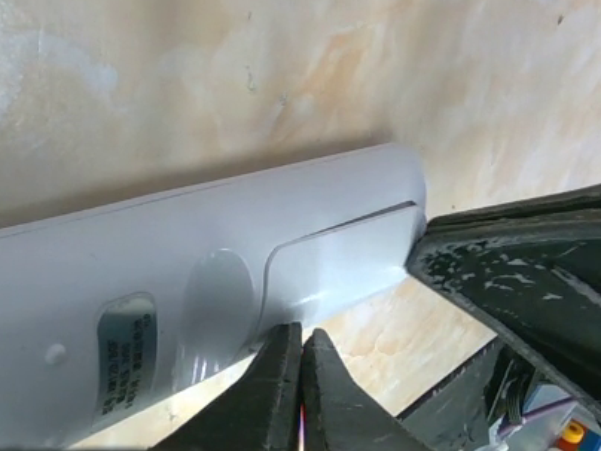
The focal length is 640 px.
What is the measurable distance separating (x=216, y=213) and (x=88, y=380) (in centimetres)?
4.0

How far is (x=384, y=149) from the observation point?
174 millimetres

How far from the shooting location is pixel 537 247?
152 mm

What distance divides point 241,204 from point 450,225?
6.3 cm

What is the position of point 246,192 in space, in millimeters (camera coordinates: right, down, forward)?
(-11, -7, 136)

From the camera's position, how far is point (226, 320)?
0.419ft

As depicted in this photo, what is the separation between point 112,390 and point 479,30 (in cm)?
15.5

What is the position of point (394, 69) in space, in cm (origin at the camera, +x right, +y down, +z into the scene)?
(2.5, -4.2, 17.6)

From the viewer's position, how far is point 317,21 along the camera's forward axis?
0.475ft

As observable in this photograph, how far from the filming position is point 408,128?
7.71 inches

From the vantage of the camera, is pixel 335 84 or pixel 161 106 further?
pixel 335 84

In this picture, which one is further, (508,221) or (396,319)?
(396,319)

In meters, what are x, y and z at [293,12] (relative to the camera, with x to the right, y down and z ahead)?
(-0.001, -0.045, 0.138)

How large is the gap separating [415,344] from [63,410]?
204 millimetres

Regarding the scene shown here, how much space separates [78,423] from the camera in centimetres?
10.8

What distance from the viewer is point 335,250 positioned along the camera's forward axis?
0.15m

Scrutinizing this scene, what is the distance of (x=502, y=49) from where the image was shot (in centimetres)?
22.0

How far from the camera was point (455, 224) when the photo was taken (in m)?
0.17

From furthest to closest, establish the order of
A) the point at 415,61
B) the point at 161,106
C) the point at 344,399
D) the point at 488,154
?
1. the point at 488,154
2. the point at 415,61
3. the point at 161,106
4. the point at 344,399

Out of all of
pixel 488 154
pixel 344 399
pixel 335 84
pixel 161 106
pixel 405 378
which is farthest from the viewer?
pixel 405 378

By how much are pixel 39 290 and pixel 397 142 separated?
0.12m

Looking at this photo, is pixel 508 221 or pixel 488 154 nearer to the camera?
pixel 508 221

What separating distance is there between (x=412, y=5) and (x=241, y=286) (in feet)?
0.29
